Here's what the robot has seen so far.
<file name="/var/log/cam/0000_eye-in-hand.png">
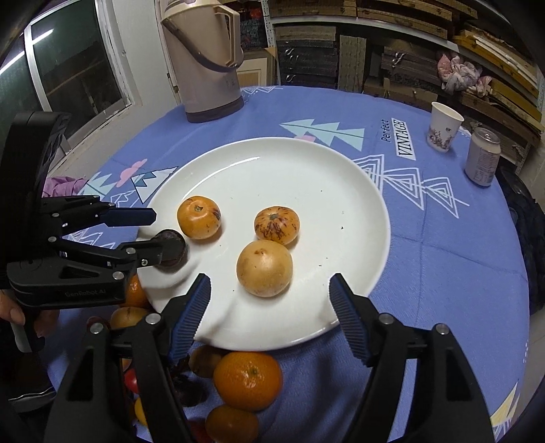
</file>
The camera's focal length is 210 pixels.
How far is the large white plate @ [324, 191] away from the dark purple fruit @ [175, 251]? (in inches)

6.8

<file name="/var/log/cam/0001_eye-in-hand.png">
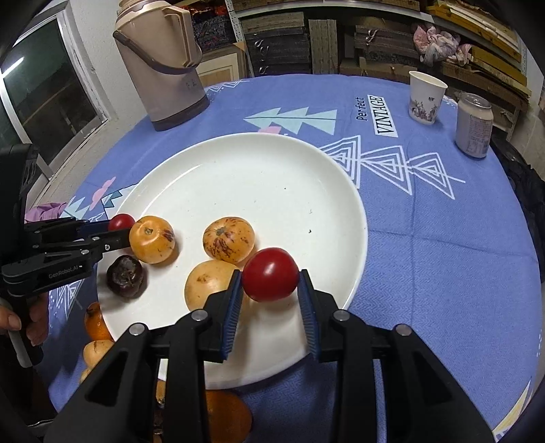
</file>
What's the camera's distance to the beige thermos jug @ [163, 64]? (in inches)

11.0

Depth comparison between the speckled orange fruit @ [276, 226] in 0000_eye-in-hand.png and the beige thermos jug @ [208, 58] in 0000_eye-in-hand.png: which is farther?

beige thermos jug

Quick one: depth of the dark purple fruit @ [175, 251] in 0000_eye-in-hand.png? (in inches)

7.2

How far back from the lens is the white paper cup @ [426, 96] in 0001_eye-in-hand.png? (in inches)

8.5

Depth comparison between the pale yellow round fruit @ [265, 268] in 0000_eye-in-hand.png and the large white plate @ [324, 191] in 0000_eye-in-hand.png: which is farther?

large white plate

